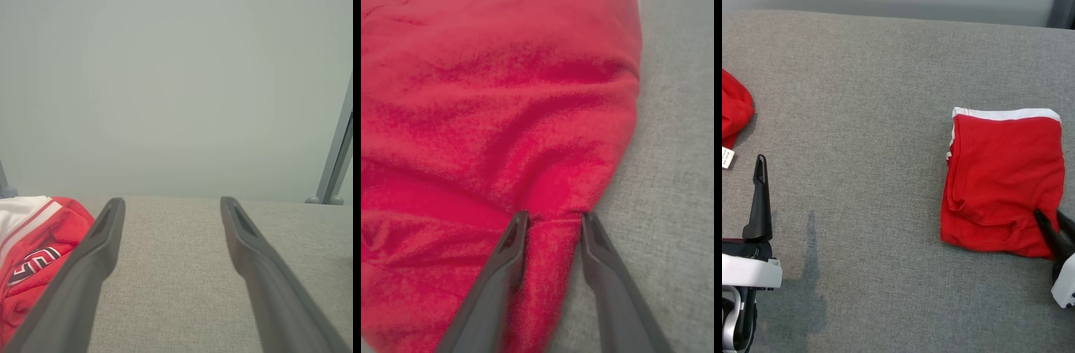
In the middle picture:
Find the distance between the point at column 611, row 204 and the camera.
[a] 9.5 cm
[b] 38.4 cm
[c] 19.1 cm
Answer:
a
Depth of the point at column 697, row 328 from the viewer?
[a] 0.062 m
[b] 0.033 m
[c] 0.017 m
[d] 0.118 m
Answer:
a
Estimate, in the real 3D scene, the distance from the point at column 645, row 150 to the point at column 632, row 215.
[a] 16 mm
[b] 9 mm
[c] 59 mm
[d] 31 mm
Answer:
d
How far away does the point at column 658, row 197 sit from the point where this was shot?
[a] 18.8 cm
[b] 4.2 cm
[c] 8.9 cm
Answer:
c
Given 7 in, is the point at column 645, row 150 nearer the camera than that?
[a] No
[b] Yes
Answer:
b
